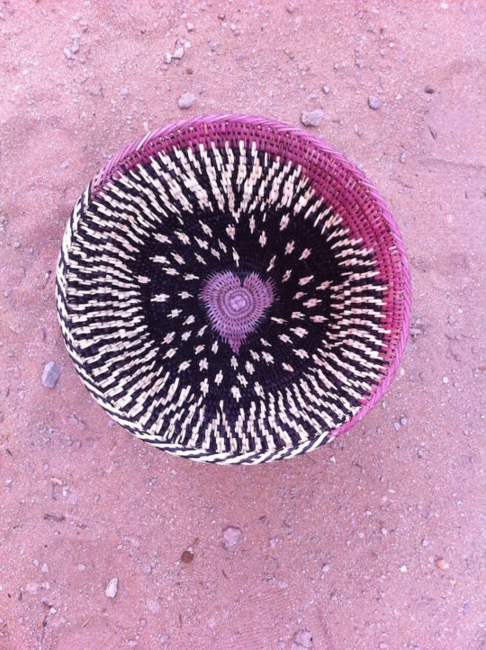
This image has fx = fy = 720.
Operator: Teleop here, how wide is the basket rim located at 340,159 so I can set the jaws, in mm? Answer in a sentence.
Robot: From the image, the width of the basket rim located at 340,159 is estimated at 244mm.
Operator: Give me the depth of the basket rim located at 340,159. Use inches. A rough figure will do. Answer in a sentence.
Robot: The depth of the basket rim located at 340,159 is 20in.
